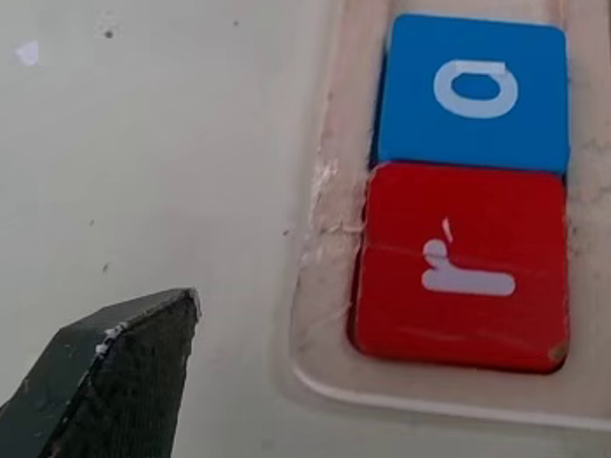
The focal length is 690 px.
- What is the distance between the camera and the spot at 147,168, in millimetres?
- I'd estimate 126 mm.
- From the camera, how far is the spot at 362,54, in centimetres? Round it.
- It's 13 cm away.
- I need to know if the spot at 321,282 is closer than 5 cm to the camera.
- no
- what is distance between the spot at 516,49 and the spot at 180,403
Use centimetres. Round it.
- Around 8 cm, point to point.
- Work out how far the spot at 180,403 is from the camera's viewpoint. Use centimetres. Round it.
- Looks like 10 cm.
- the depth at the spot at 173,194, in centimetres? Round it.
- 12 cm from the camera.
